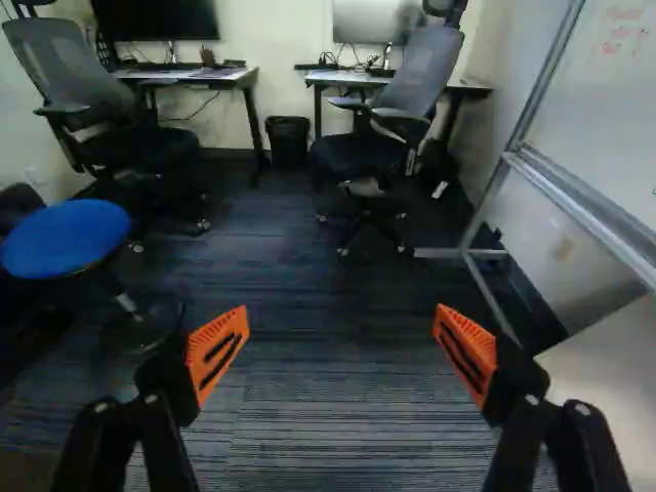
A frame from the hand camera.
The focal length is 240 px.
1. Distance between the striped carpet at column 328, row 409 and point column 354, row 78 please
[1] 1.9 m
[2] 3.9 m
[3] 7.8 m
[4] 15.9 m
1
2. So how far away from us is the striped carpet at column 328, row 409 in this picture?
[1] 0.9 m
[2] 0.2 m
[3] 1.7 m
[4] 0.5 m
1
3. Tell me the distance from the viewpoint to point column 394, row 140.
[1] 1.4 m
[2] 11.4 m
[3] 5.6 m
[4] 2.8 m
1
